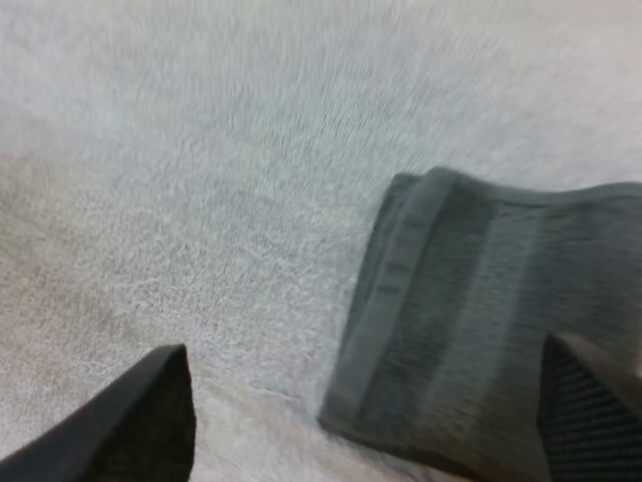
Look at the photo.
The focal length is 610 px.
**Check if the surface at 261,314 is closer to camera than the surface at 524,328. (yes/no)**
No

**what is distance between the surface at 261,314 and the surface at 418,220
No need to be exact.**
101 millimetres

**Tell me how far into the scene the surface at 163,329 sits, measured from the camera. No need to be exact.**
353 millimetres

**Estimate the real-world distance between the surface at 163,329 and the surface at 524,328. No need to be exact.**
198 millimetres

**how about the surface at 418,220, is it farther than 200 millimetres from the camera
(yes/no)**
Yes

**What's the z-distance of the surface at 508,131 from the camera? No need to be exact.**
334 millimetres

**camera to the surface at 248,201 distance pls
No need to be exact.**
357 millimetres

**Along the viewing direction, how far away is the surface at 460,231? No need to be exact.**
315 millimetres

